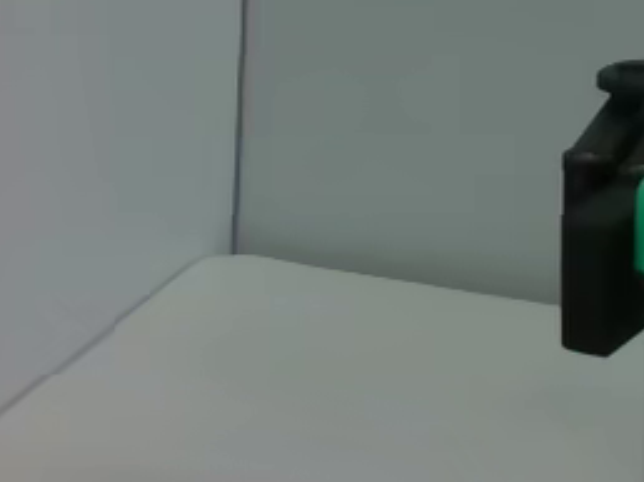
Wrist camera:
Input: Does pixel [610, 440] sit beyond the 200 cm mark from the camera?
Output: no
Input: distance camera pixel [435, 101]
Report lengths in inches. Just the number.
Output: 31.6
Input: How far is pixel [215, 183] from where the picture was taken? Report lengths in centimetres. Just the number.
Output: 82.7
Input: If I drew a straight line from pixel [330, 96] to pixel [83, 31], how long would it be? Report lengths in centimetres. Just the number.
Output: 20.0
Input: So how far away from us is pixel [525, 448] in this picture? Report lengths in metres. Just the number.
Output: 0.658
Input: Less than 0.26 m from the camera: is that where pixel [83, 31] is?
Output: no
